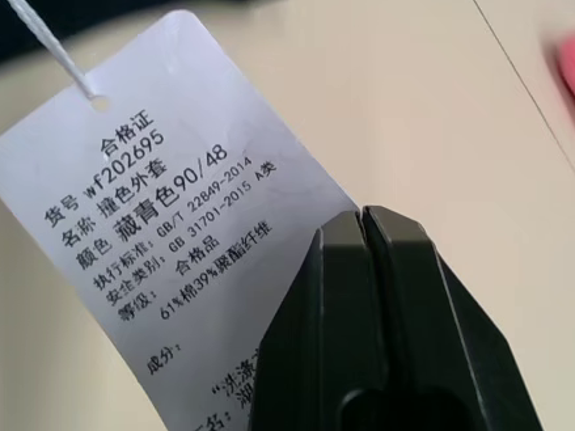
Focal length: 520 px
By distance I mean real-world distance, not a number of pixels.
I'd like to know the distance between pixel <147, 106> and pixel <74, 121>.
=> Roughly 1.5 cm in a straight line.
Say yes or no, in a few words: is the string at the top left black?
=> No, it's white.
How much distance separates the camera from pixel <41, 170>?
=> Looks like 10.2 cm.
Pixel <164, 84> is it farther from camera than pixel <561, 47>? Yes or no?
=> No
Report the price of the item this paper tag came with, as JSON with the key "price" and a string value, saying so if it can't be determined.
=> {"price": "can't tell from the photo"}
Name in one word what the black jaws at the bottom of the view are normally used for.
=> Gripping
